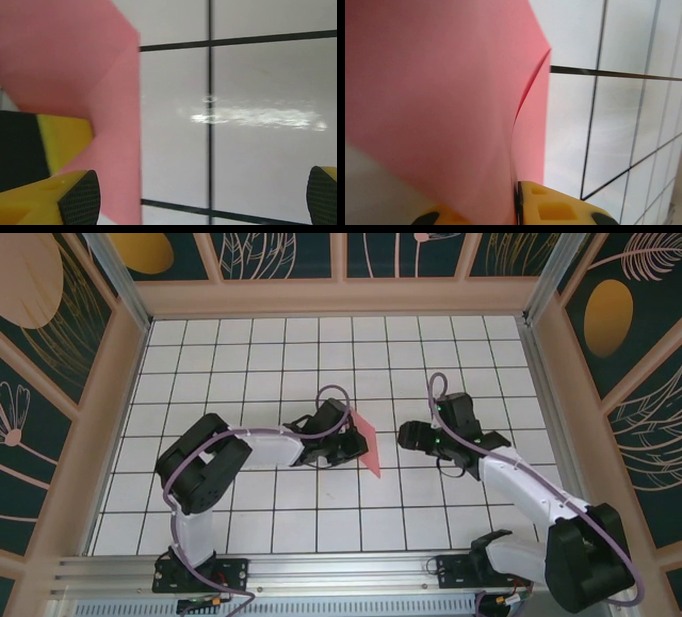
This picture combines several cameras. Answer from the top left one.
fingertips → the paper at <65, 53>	185 millimeters.
